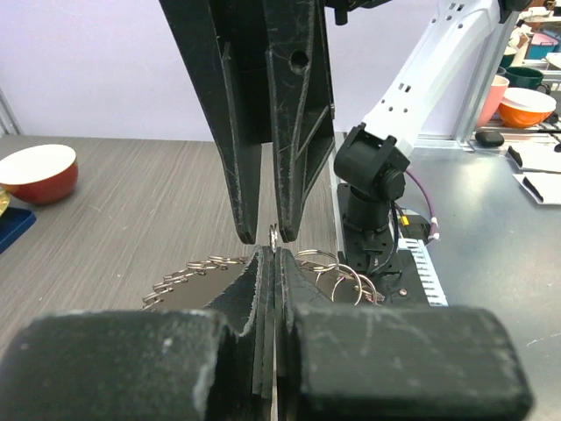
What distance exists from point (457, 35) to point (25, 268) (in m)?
0.61

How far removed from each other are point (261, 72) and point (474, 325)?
0.527 ft

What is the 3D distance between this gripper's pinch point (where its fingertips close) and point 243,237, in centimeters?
2.2

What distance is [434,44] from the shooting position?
0.40m

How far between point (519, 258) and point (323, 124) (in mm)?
433

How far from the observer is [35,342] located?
0.106 feet

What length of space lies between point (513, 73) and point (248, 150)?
95.5cm

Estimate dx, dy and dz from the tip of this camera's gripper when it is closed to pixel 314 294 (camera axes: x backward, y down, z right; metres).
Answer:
(0.058, 0.004, 0.012)

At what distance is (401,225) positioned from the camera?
532 mm

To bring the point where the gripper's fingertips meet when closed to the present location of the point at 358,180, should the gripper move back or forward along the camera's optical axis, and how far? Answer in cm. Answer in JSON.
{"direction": "forward", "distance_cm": 28.3}

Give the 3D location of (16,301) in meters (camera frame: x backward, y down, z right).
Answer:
(-0.414, 0.108, -0.323)

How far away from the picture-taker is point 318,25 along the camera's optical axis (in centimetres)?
15.8

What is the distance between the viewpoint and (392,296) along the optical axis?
42.3 centimetres

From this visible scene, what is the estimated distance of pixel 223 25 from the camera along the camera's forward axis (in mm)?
153

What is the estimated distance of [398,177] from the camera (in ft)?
1.37

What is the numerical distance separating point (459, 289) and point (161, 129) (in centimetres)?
65.0

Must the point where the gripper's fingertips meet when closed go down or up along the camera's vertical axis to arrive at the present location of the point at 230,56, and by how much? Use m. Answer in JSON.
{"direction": "up", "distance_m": 0.090}

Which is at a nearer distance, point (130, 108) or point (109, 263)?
point (109, 263)

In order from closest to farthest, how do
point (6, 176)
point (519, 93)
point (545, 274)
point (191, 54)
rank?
point (191, 54) → point (545, 274) → point (6, 176) → point (519, 93)

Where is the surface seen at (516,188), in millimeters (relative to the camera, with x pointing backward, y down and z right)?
(-605, -43, 418)

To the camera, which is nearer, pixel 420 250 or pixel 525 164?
pixel 420 250

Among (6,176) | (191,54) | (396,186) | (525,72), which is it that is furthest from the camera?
(525,72)

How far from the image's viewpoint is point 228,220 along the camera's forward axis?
53.4 cm

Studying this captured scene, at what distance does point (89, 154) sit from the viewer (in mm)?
683

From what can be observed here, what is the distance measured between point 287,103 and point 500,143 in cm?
72.3

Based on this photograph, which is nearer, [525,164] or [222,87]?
[222,87]

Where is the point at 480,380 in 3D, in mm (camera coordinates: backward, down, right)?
(-30, 15, 18)
